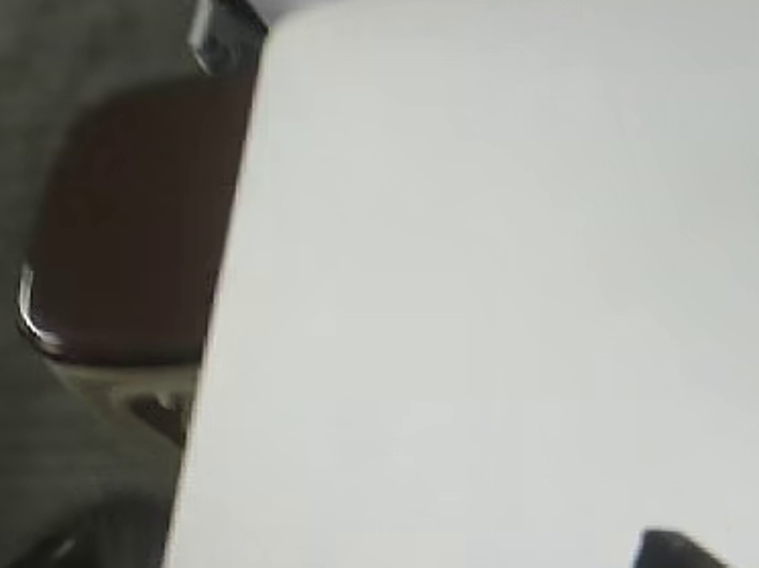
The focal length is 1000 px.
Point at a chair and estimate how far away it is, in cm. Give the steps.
Position in the image: (125, 247)
Endpoints: (95, 392), (157, 84)
Size in pixels = √((157 - 95)² + (392 - 84)²) = 314 px
Physical size ≈ 29.1 cm
Depth = focal length · physical size / size in pixels = 1000 · 29.1 / 314 = 92.7 cm
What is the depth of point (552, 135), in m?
0.460
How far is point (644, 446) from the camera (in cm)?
38.4
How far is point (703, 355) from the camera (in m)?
0.390
